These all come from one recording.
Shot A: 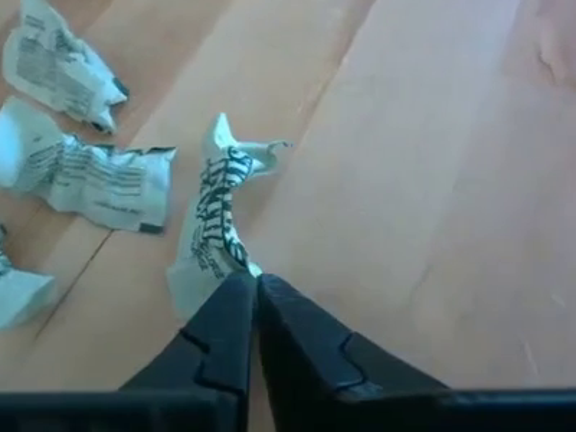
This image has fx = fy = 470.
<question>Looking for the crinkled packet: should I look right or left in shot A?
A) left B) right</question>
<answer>A) left</answer>
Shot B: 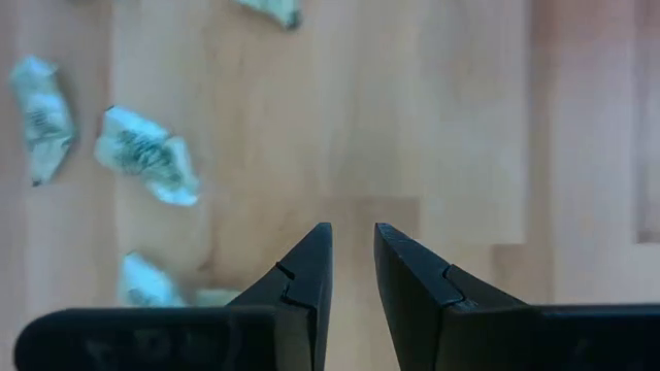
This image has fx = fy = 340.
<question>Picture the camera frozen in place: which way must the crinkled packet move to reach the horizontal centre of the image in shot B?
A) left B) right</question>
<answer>B) right</answer>
